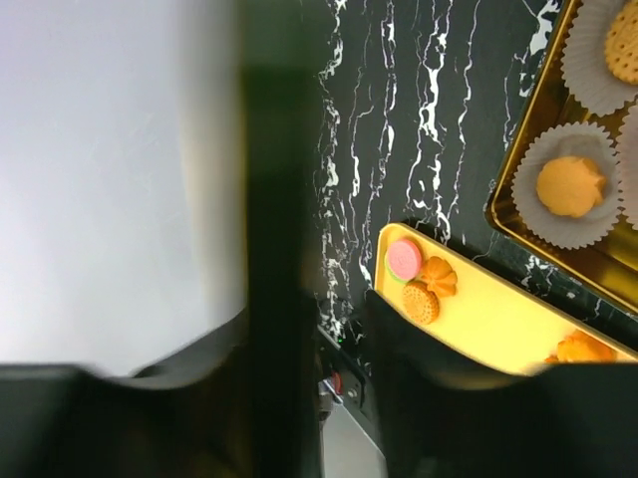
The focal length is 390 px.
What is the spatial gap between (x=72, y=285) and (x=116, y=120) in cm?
31.0

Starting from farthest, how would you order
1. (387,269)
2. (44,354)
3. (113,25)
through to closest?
1. (44,354)
2. (113,25)
3. (387,269)

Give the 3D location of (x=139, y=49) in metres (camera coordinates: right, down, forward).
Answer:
(-0.285, -0.301, 0.599)

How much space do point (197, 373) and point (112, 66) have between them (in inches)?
26.40

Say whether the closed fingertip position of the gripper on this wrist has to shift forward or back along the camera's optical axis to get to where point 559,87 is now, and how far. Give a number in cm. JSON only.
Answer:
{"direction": "forward", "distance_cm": 8.5}

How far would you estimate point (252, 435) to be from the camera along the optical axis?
9.3cm

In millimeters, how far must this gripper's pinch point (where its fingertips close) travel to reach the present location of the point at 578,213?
205

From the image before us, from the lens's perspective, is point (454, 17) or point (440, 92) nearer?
point (454, 17)

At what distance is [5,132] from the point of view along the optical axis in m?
0.557

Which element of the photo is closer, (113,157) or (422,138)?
(422,138)

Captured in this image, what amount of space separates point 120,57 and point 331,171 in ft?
1.239

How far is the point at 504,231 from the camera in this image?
273 mm

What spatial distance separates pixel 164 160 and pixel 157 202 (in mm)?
81

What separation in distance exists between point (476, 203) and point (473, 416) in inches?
12.87

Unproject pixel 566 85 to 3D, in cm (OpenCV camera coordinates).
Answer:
(14.5, -9.4, 23.0)

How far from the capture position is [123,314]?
0.786 m

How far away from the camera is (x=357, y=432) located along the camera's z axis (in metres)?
0.679

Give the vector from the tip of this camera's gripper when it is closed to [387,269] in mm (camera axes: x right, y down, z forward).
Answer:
(78, 11, 312)

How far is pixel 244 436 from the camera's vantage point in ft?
0.279

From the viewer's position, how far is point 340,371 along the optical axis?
657 mm

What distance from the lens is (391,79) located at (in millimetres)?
392

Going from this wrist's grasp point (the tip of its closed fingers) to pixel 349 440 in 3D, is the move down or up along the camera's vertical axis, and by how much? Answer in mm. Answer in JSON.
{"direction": "down", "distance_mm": 345}

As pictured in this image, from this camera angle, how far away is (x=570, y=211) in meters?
0.259

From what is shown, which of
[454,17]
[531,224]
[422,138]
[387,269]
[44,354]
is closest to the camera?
[531,224]

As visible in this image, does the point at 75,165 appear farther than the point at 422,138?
Yes

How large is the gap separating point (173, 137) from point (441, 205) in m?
0.509

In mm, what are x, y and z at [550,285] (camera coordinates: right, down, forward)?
(180, 33, 307)
